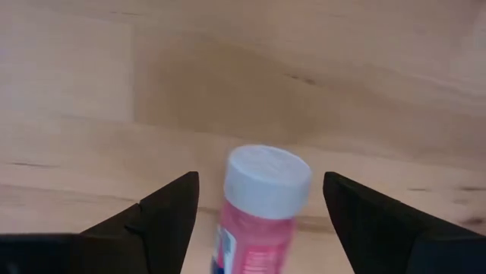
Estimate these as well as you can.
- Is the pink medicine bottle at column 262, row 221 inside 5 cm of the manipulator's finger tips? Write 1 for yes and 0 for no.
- 1
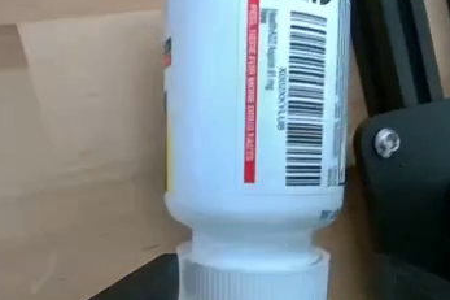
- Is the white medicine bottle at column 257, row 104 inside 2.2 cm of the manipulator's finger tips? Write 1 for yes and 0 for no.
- 0
